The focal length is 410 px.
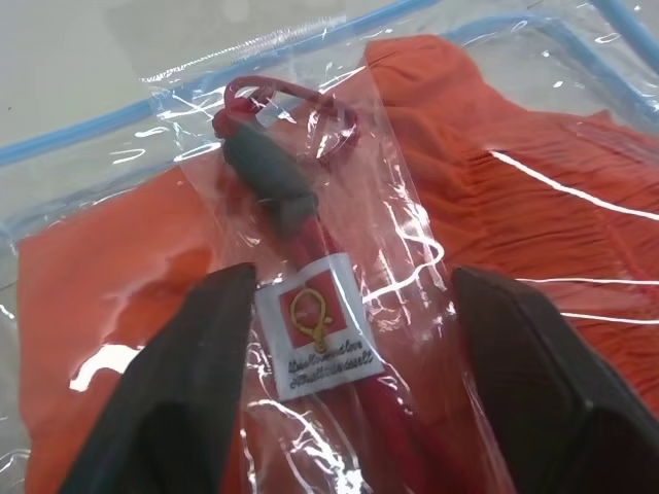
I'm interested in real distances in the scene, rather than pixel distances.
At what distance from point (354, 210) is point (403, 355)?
0.129 ft

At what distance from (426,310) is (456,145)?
0.05 meters

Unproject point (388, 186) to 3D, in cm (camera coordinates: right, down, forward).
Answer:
(1.6, -1.7, 11.1)

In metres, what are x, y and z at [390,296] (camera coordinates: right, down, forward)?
(0.015, 0.012, 0.100)

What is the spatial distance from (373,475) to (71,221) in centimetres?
10.8

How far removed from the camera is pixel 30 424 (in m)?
0.10

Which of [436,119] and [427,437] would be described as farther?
[436,119]

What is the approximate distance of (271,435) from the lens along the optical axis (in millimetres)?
90

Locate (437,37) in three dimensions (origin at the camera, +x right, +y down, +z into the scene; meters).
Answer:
(0.034, -0.067, 0.128)

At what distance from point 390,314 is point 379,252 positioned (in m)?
0.02

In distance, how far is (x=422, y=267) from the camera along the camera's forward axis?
103mm

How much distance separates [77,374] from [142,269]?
0.096 feet

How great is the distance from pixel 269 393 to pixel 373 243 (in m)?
0.04

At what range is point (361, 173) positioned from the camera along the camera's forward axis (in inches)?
4.43

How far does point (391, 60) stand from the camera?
125 millimetres

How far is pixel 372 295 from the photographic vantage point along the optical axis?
0.330ft

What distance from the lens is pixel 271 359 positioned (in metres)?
0.10

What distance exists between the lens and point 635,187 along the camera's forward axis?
0.337 ft

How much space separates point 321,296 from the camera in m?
0.10
